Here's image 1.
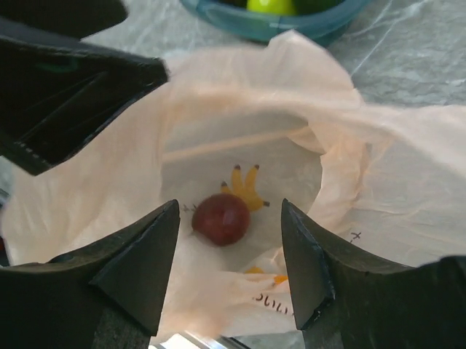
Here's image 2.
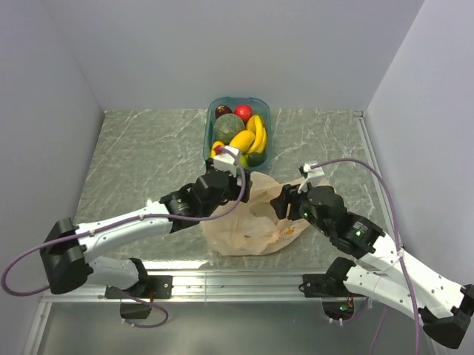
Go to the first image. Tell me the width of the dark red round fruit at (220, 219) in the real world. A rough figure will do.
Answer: 62 mm
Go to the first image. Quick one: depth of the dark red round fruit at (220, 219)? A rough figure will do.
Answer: 317 mm
